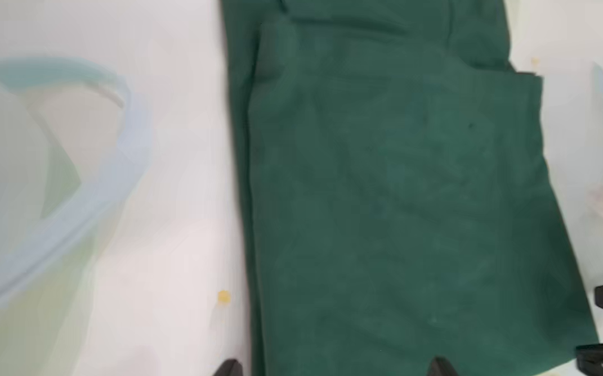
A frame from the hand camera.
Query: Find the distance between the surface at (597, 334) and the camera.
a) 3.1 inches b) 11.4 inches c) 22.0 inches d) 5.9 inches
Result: b)
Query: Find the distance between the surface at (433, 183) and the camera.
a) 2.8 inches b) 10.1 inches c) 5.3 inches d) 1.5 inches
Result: b)
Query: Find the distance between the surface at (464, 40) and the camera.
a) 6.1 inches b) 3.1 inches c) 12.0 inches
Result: c)
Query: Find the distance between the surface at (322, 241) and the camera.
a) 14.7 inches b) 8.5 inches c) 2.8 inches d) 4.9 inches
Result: b)
